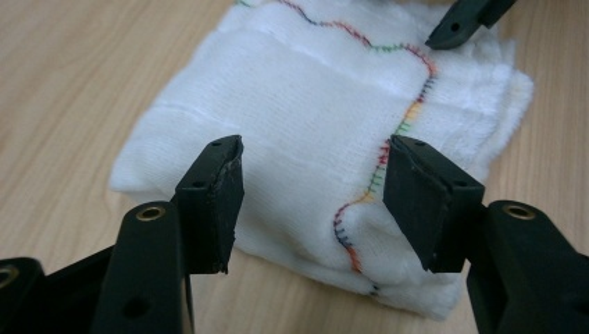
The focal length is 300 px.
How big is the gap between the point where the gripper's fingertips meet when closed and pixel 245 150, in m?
0.024

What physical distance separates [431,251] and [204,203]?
5.7 centimetres

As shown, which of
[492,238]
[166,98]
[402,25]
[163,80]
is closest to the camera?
[492,238]

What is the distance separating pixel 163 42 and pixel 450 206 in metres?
0.178

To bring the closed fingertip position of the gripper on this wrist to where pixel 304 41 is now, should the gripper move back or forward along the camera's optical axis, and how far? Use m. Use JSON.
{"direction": "forward", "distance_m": 0.026}

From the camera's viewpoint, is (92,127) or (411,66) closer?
(411,66)

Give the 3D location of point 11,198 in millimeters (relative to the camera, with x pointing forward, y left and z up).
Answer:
(143, 135, -15)

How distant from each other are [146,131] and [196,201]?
0.061 m

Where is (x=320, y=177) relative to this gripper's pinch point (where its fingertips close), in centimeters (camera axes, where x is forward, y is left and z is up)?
(0.2, -0.5, -0.8)

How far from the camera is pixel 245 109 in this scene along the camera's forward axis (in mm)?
117

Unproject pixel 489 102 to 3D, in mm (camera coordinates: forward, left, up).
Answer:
(127, -83, 27)

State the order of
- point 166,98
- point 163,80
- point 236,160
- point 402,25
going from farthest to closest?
point 163,80
point 402,25
point 166,98
point 236,160

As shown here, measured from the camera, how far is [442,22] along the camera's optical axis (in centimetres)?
12.5

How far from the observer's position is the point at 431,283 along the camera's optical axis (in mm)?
108

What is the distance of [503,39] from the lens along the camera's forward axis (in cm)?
16.3

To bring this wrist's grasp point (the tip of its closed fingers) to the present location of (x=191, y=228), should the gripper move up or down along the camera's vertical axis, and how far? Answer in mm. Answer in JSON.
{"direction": "down", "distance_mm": 20}

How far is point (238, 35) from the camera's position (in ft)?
0.429

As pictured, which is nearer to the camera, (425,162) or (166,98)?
(425,162)

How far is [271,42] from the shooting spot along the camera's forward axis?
13.0 centimetres

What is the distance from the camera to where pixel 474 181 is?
0.234 ft

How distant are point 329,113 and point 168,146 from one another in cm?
6.3

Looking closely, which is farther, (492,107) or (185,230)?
(492,107)

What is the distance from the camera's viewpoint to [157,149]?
0.110 metres

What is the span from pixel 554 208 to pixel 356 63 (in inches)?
4.10

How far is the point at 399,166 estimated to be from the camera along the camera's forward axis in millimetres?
91

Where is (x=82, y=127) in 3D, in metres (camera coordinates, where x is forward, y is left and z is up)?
(0.157, 0.111, 0.021)

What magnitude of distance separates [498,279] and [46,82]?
0.740 feet
